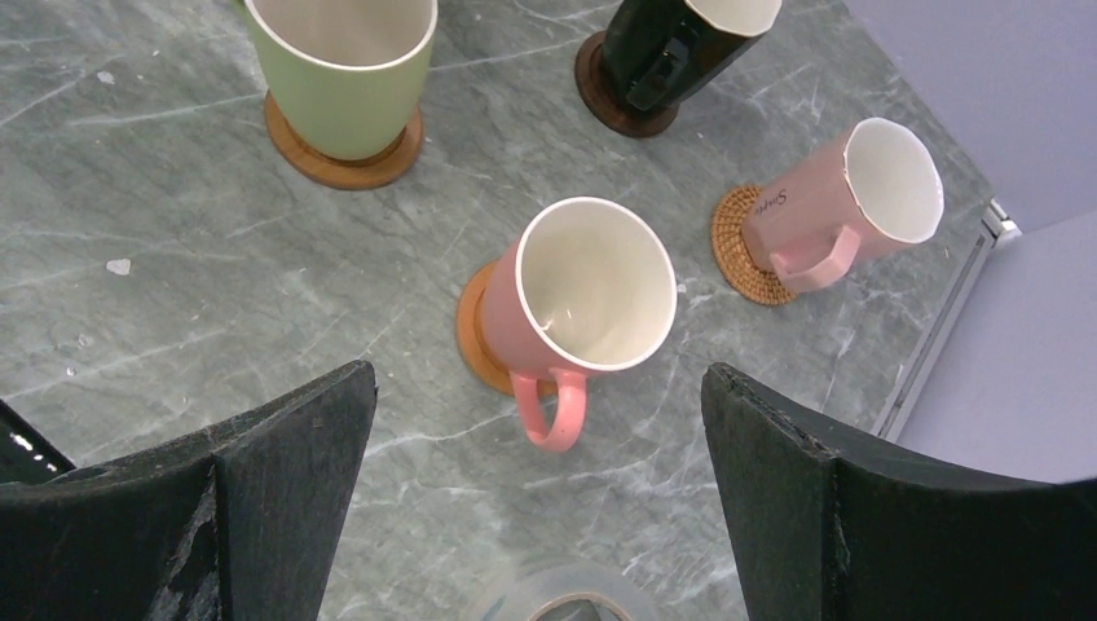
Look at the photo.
If a marble started at the woven orange disc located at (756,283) and rolled straight toward the left edge of the photo, would it cross the photo's centre line?
Answer:
Yes
Cutting the print down the middle and keeping only the left piece, would you still have most of the woven orange disc?
Answer:
No
Trading the positions of the glossy black mug located at (675,39) and the pale pink mug located at (851,207), which of them, the glossy black mug located at (675,39) or the pale pink mug located at (851,207), moves to the left?
Answer:
The pale pink mug
If a card slides sideways across the lens and the glossy black mug located at (675,39) is still visible after the pale pink mug located at (851,207) is hidden, which side did the card come from, right or left?
Answer:
Right
